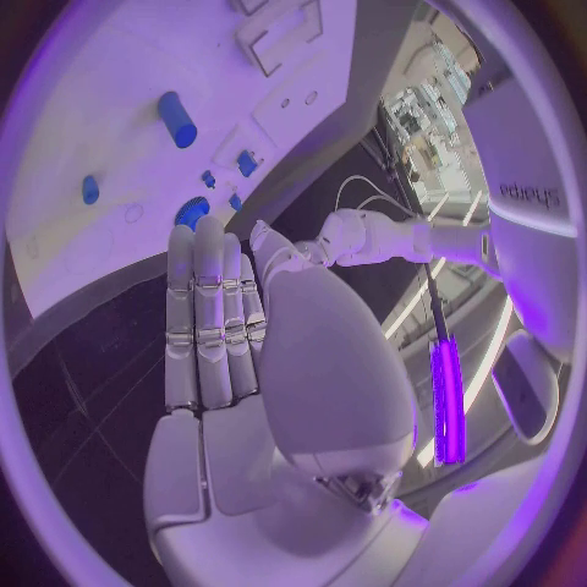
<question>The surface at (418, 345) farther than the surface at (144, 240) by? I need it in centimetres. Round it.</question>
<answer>about 238 centimeters</answer>
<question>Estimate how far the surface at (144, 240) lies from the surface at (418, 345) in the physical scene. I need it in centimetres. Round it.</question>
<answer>about 373 centimeters</answer>
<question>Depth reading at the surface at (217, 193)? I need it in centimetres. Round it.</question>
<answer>about 25 centimeters</answer>
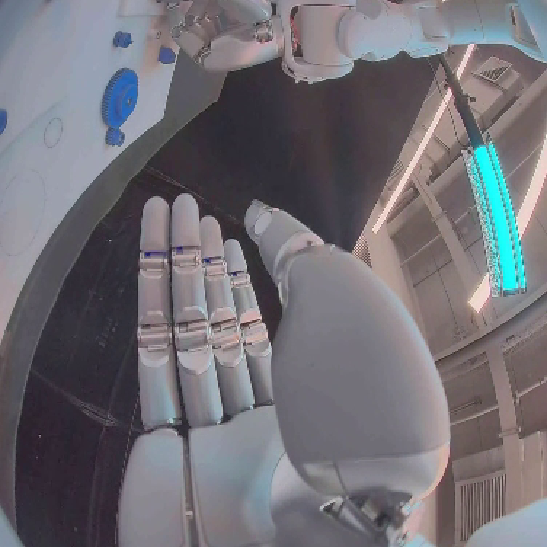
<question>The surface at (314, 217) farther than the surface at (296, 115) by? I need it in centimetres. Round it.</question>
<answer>about 34 centimeters</answer>
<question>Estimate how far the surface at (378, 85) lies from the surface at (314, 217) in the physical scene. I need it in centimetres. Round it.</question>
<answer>about 83 centimeters</answer>
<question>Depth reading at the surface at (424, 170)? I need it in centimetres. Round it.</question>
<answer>about 265 centimeters</answer>
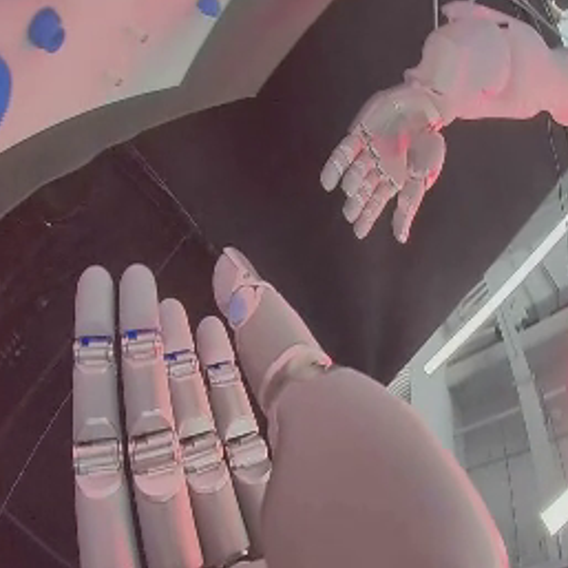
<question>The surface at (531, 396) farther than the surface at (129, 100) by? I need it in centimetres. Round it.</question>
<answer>about 159 centimeters</answer>
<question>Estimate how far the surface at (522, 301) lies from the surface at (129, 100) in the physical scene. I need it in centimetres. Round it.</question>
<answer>about 405 centimeters</answer>
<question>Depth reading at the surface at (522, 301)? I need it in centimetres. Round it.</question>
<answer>about 294 centimeters</answer>
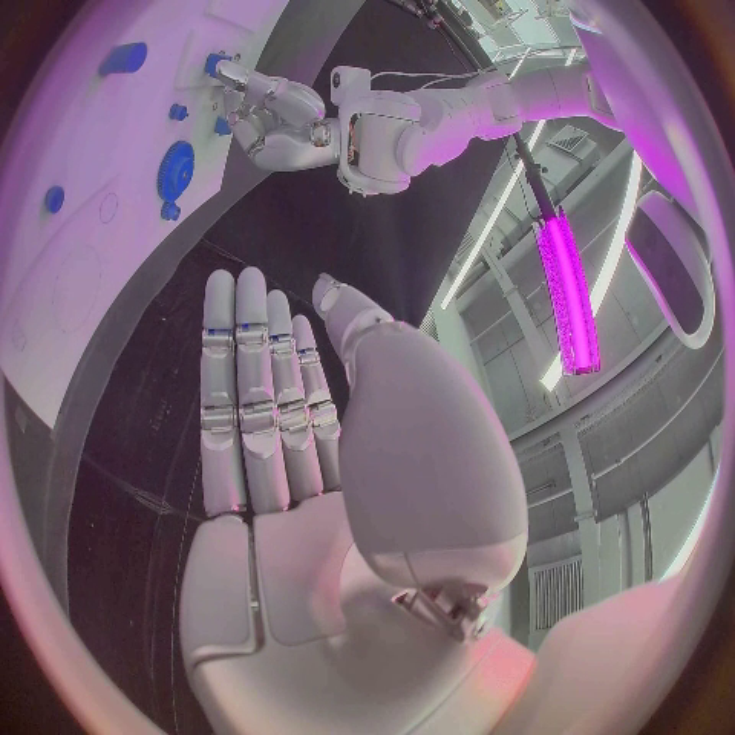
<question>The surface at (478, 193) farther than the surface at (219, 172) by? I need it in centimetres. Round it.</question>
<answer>about 83 centimeters</answer>
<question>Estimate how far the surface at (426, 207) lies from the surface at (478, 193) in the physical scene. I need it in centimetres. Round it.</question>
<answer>about 44 centimeters</answer>
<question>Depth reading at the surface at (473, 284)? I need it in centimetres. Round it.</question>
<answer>about 274 centimeters</answer>
